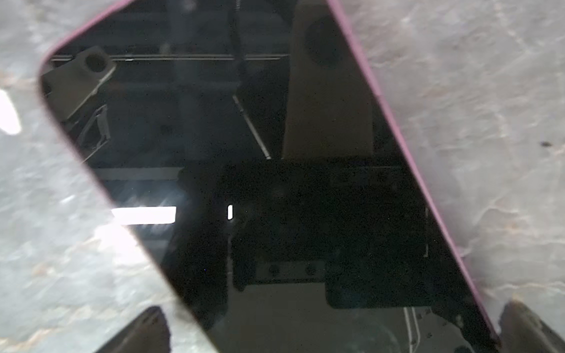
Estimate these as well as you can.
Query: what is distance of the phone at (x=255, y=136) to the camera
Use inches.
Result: roughly 3.6 in
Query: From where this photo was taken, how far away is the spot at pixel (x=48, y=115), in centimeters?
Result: roughly 9.8 cm
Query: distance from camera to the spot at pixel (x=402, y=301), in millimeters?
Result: roughly 101 mm
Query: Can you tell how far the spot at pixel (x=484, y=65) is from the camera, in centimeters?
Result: roughly 7.8 cm
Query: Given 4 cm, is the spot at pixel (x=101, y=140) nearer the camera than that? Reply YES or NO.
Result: NO
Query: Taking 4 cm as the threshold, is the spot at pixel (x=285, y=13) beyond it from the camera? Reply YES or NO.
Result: YES
